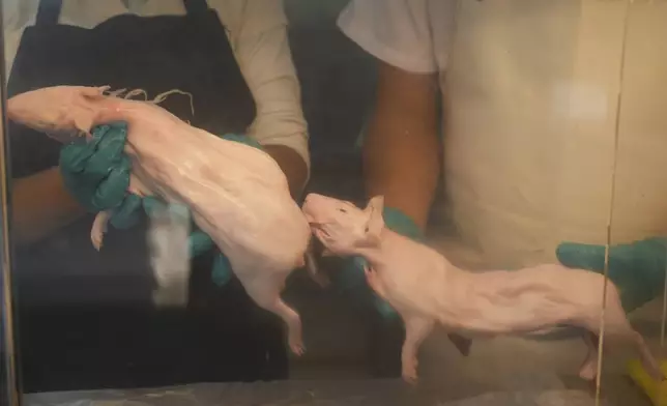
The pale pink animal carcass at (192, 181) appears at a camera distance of 4.5ft.
